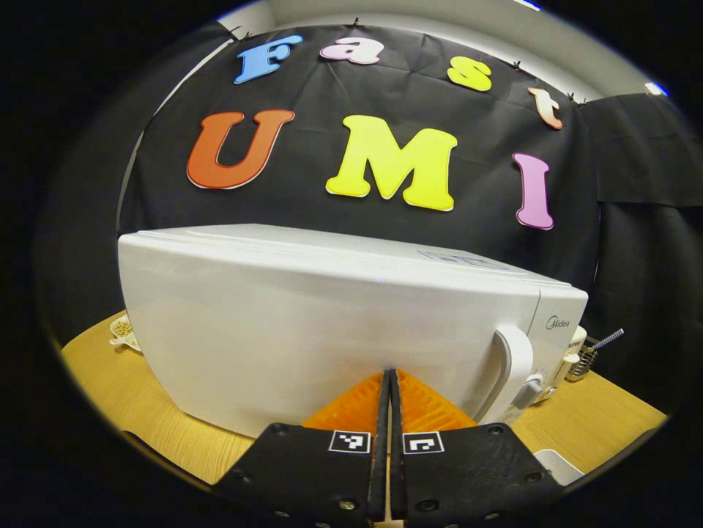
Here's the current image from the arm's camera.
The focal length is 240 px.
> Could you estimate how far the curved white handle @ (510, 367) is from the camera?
94mm
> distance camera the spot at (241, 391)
121mm
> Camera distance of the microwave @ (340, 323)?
111mm
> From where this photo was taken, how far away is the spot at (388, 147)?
546mm
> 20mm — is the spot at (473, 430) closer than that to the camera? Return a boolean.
false
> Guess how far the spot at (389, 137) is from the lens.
543mm
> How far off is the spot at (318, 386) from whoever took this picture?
119mm
